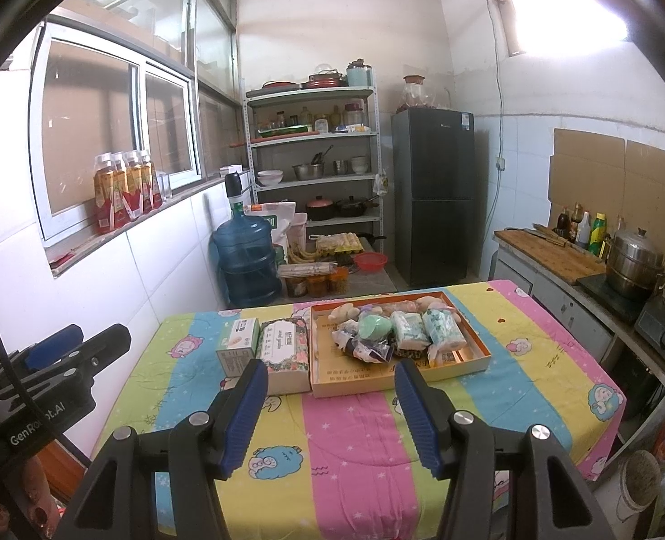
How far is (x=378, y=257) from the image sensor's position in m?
1.535

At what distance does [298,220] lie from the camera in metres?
1.690

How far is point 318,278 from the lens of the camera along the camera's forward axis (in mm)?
1252

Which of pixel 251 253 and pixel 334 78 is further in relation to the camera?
pixel 334 78

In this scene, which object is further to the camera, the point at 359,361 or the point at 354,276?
the point at 354,276

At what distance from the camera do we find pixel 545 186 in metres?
1.363

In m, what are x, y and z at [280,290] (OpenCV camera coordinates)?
(-0.249, 0.095, 1.309)

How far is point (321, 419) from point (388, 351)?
0.533ft

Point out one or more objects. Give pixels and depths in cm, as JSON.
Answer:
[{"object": "floral tissue box", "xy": [284, 350], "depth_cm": 42.2}, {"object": "small green-and-white carton", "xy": [237, 342], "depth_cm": 43.7}, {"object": "shallow orange tray", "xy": [468, 363], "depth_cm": 39.1}]

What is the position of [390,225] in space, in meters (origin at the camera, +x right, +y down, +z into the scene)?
(0.528, -0.408, 2.497)

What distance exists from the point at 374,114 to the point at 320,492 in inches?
99.31

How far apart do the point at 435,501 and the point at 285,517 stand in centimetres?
17.8

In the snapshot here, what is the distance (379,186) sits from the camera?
207.1 cm

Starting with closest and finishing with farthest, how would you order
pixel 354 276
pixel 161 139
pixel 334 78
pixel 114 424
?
1. pixel 114 424
2. pixel 161 139
3. pixel 354 276
4. pixel 334 78

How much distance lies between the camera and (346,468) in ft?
0.928

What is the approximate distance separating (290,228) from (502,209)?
165.5 cm

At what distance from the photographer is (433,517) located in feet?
0.679

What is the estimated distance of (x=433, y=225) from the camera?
2.111 m
